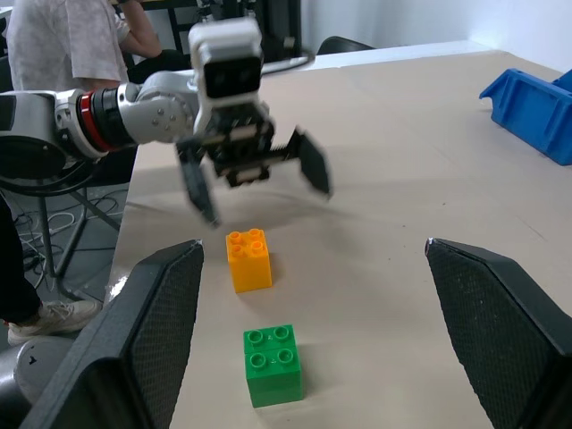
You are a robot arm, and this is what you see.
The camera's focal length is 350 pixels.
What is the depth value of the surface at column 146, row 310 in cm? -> The camera sees the surface at column 146, row 310 at a depth of 6.4 cm.
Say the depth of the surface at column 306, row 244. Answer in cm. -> The camera depth at the surface at column 306, row 244 is 32.7 cm.
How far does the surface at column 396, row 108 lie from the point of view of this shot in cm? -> From the viewpoint of this photo, the surface at column 396, row 108 is 56.9 cm away.
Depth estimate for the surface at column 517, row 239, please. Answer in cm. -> Along the camera's viewing axis, the surface at column 517, row 239 is 32.0 cm out.
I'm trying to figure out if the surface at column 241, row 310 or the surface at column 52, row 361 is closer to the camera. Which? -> Comparing the surface at column 241, row 310 and the surface at column 52, row 361, the smaller distance from the camera belongs to the surface at column 241, row 310.
